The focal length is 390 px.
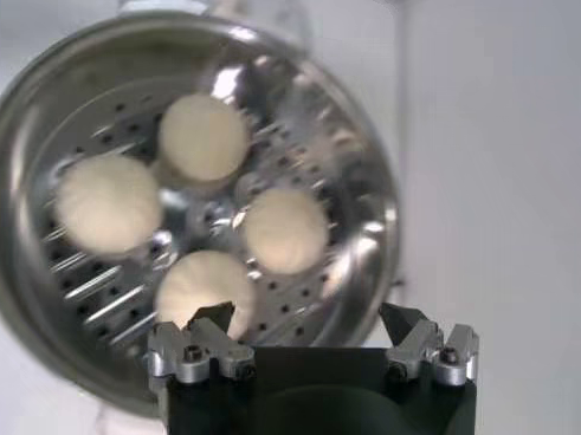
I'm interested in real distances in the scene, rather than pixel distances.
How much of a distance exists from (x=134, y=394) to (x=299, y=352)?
0.122 m

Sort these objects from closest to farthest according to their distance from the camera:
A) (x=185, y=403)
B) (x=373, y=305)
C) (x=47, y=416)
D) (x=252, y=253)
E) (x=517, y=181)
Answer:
1. (x=185, y=403)
2. (x=373, y=305)
3. (x=252, y=253)
4. (x=47, y=416)
5. (x=517, y=181)

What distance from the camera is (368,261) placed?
317 mm

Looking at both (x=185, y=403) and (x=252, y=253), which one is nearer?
(x=185, y=403)

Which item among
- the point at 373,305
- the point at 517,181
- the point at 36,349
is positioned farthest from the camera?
the point at 517,181

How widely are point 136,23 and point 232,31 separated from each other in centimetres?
7.6

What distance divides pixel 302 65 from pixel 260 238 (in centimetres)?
15.5

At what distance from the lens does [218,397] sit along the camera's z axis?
0.445 ft

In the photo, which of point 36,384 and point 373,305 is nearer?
point 373,305

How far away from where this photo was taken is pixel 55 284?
28.3 cm

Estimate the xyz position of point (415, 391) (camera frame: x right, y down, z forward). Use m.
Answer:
(0.047, 0.065, 0.144)

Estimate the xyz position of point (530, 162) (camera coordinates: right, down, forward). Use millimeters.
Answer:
(406, -93, 651)

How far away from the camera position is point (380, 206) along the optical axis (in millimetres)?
318

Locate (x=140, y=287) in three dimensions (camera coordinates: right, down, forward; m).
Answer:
(-0.118, 0.055, 0.303)

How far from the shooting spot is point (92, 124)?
330mm

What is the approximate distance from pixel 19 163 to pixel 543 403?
0.659 m

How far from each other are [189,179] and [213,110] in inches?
2.45

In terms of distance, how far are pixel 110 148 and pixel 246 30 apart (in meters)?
0.153

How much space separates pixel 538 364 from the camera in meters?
0.550

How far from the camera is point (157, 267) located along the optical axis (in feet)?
1.024

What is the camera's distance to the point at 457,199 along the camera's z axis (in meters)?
0.590

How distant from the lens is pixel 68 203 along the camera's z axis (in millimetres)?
269

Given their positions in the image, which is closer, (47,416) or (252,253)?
(252,253)
